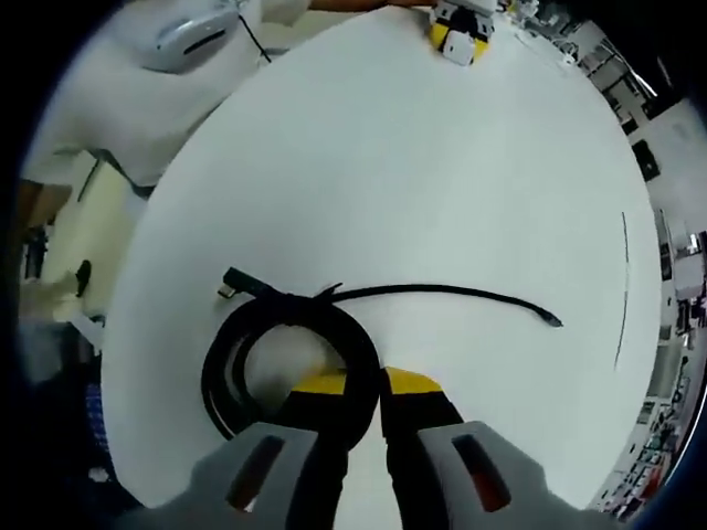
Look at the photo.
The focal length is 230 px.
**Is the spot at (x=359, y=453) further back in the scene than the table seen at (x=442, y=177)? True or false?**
False.

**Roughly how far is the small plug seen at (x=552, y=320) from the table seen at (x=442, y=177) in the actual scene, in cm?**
About 15.1 centimetres.

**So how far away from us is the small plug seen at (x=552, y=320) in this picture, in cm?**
About 14.9 centimetres.

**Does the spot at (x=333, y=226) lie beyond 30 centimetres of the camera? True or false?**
False.

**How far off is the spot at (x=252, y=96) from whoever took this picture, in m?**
About 0.134 metres.

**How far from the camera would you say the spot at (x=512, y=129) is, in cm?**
About 17.6 centimetres.

